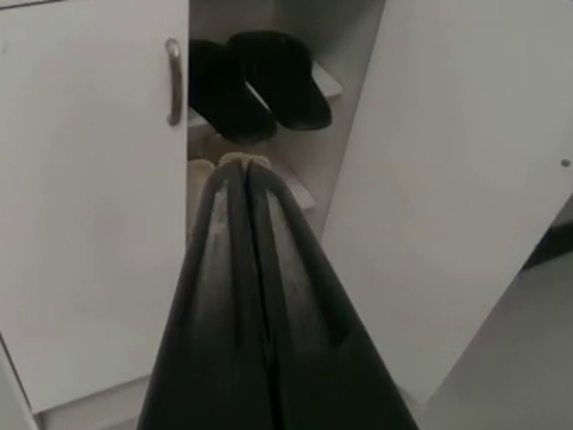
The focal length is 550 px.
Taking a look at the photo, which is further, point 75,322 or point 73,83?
point 75,322

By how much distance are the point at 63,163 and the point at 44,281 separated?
0.577ft

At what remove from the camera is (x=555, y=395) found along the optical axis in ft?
4.017

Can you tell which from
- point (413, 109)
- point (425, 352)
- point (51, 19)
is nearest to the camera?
point (51, 19)

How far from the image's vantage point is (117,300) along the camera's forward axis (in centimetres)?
72.3

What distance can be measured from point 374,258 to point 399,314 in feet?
0.310

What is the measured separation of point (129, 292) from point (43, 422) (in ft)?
1.185

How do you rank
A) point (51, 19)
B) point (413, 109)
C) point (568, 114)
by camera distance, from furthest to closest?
point (413, 109) → point (568, 114) → point (51, 19)

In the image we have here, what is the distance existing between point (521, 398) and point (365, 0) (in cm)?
88.8

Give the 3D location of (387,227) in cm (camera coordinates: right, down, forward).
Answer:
(13.7, 1.7, 80.3)

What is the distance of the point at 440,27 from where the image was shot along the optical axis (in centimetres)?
61.1

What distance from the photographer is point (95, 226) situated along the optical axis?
61.0cm

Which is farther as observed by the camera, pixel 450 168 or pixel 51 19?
pixel 450 168

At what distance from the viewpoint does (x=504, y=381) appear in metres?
1.217

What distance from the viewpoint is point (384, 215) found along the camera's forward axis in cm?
79.8

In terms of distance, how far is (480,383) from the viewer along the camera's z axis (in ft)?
3.942

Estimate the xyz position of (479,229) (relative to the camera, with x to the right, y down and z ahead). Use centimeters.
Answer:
(22.4, 1.6, 70.4)

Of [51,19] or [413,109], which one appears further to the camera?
[413,109]

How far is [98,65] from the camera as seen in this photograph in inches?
18.82

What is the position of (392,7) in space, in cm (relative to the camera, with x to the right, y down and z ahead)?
(11.6, -23.0, 63.7)

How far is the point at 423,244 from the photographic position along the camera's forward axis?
771 mm

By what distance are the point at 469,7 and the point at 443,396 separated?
2.667 feet

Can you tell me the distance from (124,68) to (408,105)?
348 millimetres
